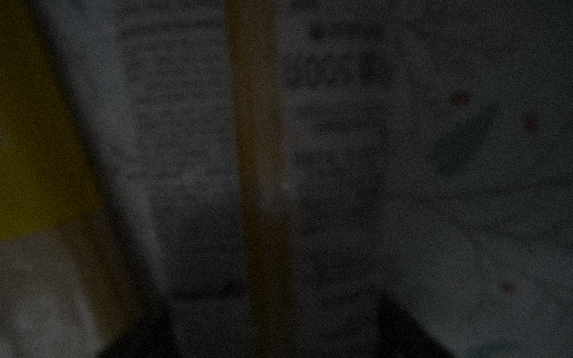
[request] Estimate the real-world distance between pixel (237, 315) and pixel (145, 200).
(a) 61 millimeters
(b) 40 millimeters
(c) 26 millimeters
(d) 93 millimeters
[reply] (a) 61 millimeters
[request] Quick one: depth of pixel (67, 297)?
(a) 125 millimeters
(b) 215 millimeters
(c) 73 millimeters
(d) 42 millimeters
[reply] (c) 73 millimeters
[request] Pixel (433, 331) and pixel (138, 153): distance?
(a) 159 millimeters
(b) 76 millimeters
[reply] (a) 159 millimeters
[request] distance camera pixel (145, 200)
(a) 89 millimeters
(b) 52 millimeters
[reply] (a) 89 millimeters
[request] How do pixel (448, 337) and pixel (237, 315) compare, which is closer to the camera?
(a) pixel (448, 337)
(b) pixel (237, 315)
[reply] (b) pixel (237, 315)
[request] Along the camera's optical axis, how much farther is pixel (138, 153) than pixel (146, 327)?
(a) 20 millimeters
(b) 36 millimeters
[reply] (a) 20 millimeters
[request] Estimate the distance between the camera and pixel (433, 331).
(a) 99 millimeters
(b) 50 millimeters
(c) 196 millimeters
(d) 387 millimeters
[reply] (a) 99 millimeters
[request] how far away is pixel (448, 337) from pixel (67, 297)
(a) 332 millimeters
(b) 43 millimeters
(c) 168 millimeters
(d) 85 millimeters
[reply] (c) 168 millimeters
